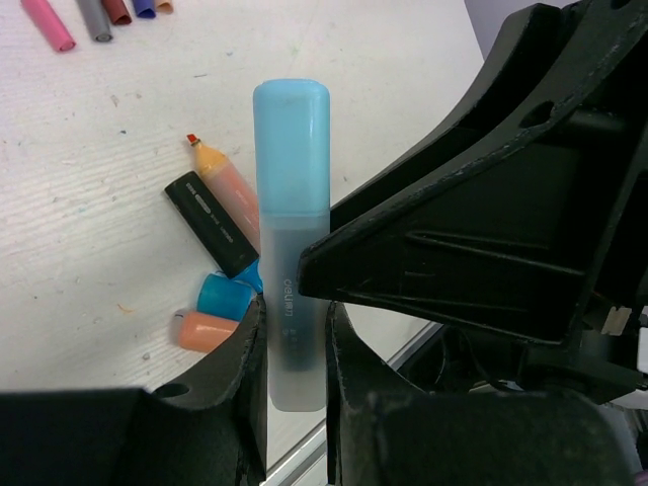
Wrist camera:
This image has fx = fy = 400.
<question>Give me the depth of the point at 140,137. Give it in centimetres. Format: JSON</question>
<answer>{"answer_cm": 25.1}</answer>
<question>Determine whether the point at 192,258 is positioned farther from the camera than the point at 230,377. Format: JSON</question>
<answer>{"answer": true}</answer>
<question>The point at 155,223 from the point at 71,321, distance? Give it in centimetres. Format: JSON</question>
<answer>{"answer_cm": 7.3}</answer>
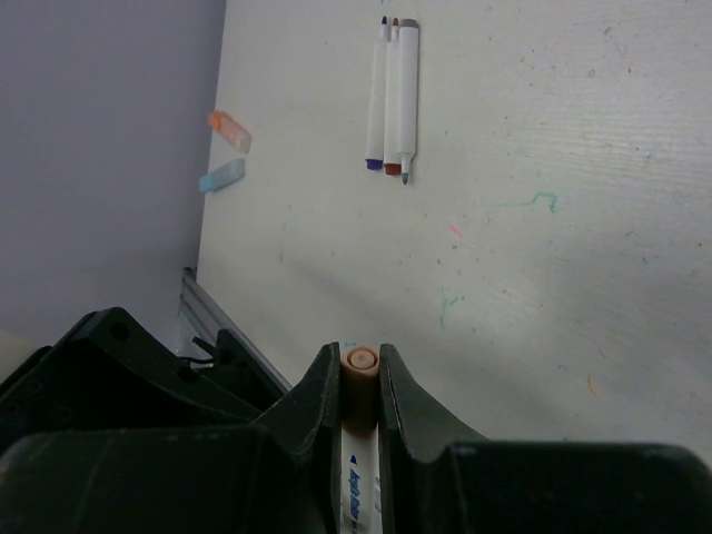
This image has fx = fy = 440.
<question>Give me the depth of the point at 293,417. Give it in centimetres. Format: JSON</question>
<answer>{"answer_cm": 8.9}</answer>
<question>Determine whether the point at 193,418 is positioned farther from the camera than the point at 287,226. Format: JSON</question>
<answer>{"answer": false}</answer>
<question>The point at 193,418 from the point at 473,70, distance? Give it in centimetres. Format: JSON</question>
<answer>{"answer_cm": 24.2}</answer>
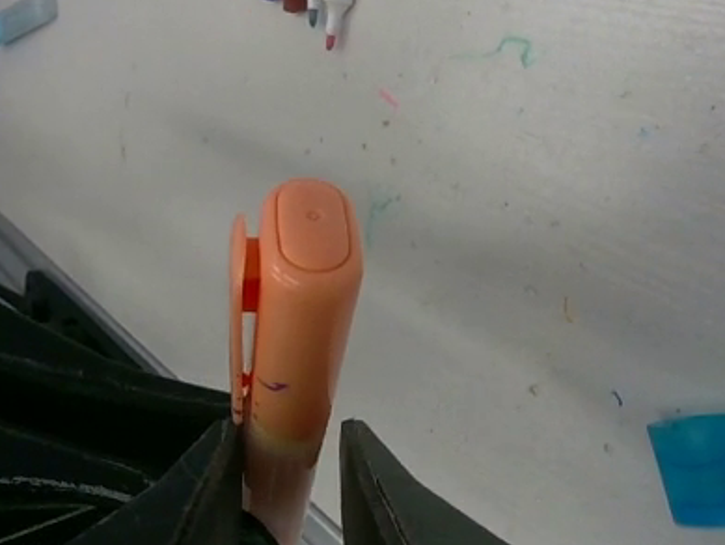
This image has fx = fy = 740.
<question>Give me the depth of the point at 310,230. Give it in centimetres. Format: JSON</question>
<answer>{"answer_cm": 10.2}</answer>
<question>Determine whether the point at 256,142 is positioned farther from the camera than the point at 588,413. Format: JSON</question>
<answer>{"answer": true}</answer>
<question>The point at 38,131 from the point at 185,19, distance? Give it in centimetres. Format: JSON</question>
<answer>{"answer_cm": 22.8}</answer>
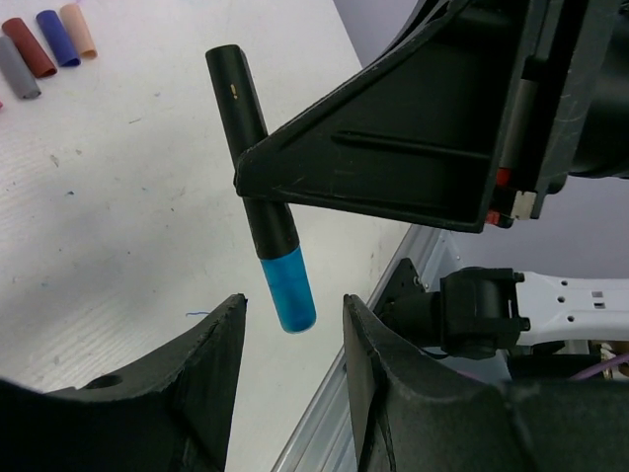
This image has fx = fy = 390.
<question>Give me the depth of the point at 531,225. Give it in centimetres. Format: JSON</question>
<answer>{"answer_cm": 63.1}</answer>
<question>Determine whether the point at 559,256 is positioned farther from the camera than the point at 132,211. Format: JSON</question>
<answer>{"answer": true}</answer>
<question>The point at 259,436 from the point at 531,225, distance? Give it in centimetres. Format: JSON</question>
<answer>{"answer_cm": 55.3}</answer>
